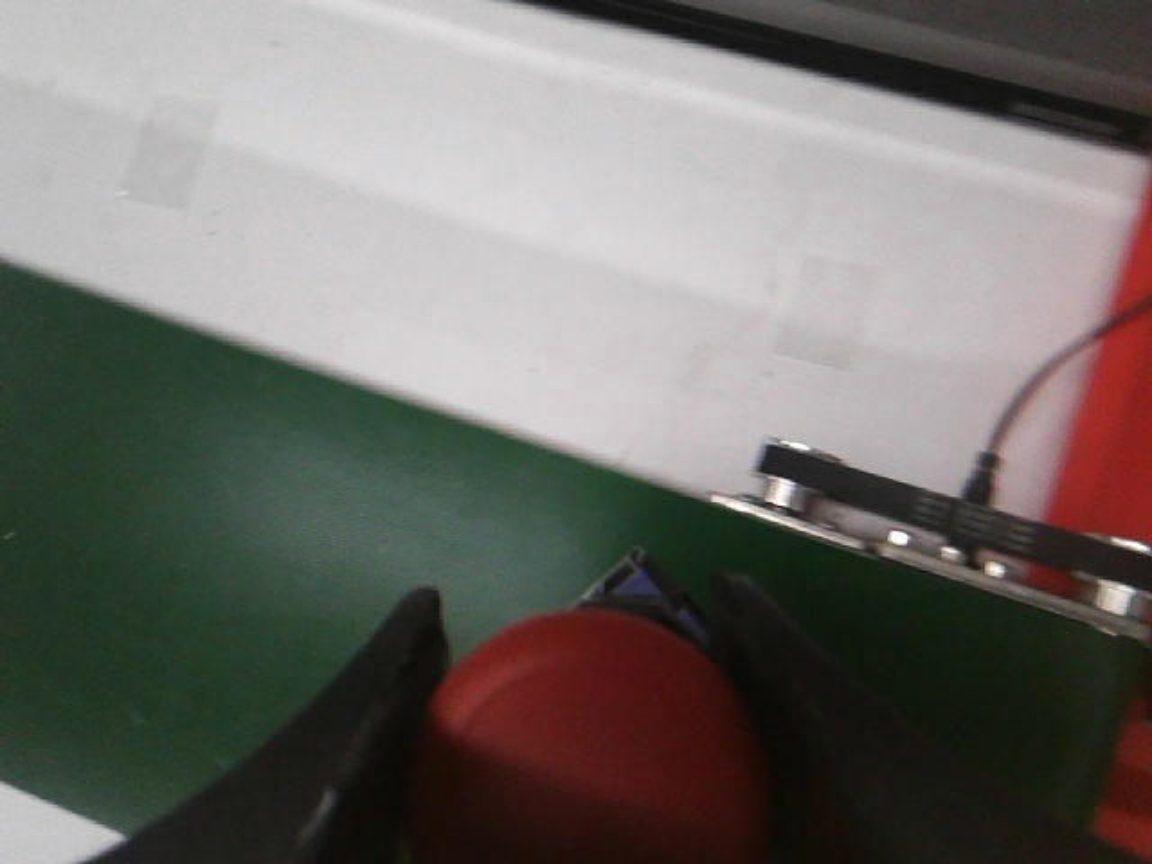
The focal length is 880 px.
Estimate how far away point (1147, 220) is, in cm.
29.6
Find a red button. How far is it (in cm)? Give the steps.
Position in the image: (596, 738)
Edges: (423, 737), (755, 737)
Size in pixels = 755 - 423 = 332 px
True size ≈ 3.3 cm
Distance = focal length × true size / size in pixels = 880 × 3.3 / 332 = 8.7 cm
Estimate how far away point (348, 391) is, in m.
0.276
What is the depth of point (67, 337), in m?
0.292
